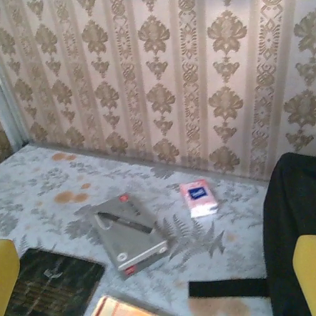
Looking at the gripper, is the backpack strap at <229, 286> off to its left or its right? Right
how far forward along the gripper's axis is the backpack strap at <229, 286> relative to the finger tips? 8.1 in
